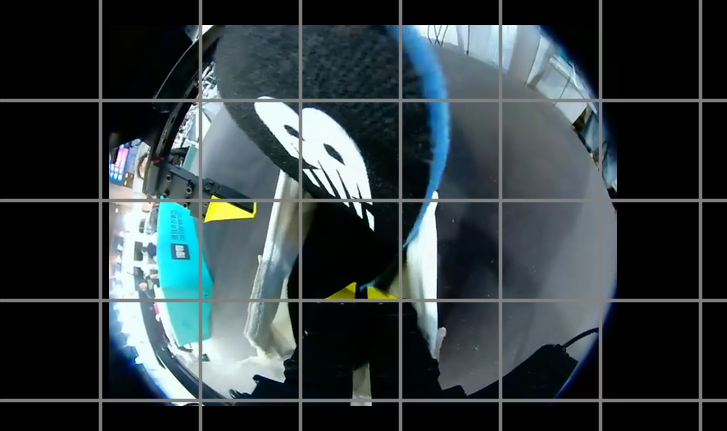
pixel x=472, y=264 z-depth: 121 mm
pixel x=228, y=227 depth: 229 mm
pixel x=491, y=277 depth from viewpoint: 113 mm
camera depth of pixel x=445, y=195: 136 mm
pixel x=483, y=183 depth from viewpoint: 125 mm
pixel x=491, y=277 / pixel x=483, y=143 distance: 133 mm
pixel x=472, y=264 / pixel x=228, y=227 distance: 351 mm
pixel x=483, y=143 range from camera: 127 mm
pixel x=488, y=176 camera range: 124 mm
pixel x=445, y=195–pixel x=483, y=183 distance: 43 mm
